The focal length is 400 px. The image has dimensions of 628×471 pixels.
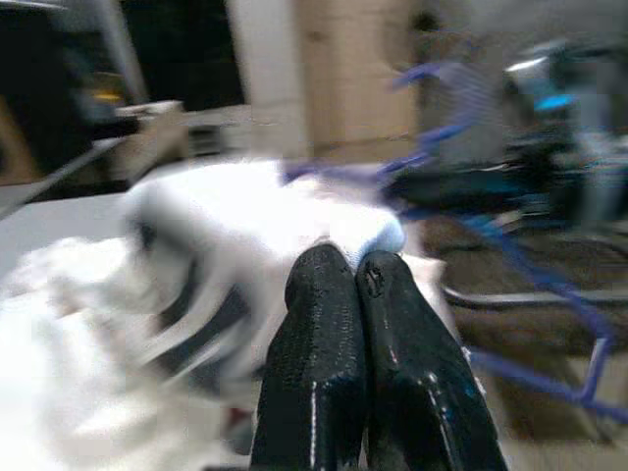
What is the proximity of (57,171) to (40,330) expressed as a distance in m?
0.744

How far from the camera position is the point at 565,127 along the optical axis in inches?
8.51

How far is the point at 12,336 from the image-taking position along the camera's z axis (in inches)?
10.65

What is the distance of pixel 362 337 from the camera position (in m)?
0.066

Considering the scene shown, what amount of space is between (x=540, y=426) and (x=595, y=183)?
2.791 feet

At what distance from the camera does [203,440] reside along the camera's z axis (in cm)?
23.3

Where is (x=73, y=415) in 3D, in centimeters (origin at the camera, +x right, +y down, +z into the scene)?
(-14.5, 10.7, 23.5)

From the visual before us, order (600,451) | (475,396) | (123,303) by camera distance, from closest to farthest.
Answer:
(475,396) → (123,303) → (600,451)

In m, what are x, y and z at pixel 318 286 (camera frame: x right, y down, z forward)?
(0.000, 0.009, 0.074)

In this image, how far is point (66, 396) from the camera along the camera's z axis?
244mm

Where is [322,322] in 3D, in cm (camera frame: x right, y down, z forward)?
(0.1, 1.4, 6.5)

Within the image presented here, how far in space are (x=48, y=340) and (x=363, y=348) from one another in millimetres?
286

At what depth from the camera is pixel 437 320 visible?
0.070 meters

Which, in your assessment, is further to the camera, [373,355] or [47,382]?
[47,382]

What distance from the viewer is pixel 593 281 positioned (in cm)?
85.9

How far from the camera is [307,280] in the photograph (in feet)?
0.252

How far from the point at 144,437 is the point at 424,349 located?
0.228m

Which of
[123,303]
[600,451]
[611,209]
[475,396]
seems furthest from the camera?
[600,451]

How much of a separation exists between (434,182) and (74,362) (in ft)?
0.839

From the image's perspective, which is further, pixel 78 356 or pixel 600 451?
pixel 600 451

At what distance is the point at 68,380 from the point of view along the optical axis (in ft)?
0.823

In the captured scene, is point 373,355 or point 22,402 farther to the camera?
point 22,402

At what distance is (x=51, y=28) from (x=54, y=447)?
971 mm
